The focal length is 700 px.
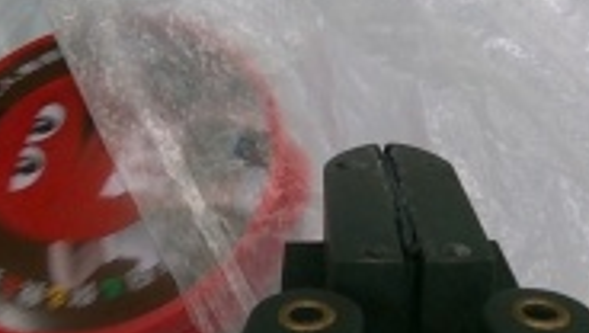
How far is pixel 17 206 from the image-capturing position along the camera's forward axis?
0.372ft

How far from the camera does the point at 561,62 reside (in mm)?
209

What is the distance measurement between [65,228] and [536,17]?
0.169 metres

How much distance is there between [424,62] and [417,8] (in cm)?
2.5

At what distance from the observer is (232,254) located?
0.092m

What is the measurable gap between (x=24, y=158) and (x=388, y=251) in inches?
2.69

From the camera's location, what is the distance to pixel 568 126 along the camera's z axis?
7.61 inches

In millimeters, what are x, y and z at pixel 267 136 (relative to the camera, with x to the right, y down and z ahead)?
(-4, -4, 99)

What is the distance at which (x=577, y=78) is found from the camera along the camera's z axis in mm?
204

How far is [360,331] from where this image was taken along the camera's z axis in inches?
2.68

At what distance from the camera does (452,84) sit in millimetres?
207

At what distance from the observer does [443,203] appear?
8.8 centimetres

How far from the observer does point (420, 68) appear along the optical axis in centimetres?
21.1

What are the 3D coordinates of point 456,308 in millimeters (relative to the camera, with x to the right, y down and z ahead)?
(18, 16, 77)

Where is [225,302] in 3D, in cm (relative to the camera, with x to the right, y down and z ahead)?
(-0.9, 1.8, 9.1)

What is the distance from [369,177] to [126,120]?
41 mm

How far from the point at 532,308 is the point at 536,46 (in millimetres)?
159
